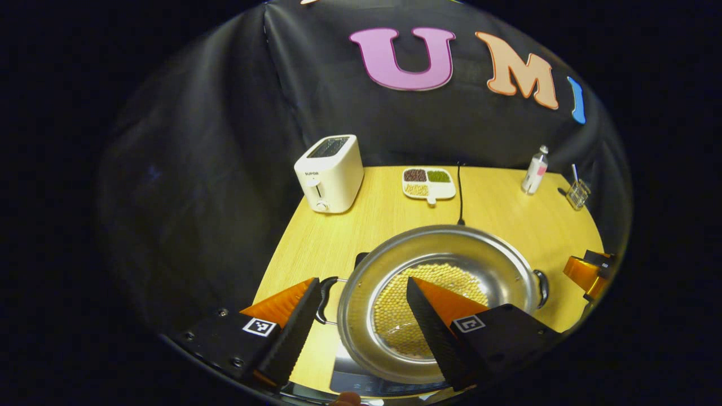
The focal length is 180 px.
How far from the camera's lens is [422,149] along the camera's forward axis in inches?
21.95

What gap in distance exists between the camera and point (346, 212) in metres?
0.49

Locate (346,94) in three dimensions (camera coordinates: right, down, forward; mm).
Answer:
(-46, -388, 456)

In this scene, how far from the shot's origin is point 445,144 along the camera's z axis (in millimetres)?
521

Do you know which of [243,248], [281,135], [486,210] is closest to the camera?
[243,248]

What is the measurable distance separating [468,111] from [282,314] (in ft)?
2.06

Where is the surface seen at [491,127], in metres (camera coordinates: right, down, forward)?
(0.410, -0.282, 0.409)

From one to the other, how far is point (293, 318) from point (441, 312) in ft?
0.29

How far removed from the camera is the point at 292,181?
1.902 ft

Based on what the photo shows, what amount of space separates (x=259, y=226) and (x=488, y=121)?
76.0cm

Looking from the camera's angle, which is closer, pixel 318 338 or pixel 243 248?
pixel 318 338

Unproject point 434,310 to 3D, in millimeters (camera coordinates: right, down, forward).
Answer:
(46, 74, 88)

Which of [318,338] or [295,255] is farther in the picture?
[295,255]

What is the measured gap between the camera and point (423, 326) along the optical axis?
0.10 metres

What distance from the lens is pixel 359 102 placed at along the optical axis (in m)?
0.47

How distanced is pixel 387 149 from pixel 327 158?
10.40 inches

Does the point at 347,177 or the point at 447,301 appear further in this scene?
the point at 347,177

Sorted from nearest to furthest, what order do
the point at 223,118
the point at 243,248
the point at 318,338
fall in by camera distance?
the point at 318,338 < the point at 223,118 < the point at 243,248

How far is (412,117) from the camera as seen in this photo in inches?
18.68

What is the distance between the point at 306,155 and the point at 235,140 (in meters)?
0.19

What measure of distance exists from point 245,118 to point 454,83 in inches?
22.69

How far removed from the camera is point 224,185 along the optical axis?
31.1 cm

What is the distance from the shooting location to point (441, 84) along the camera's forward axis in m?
0.36
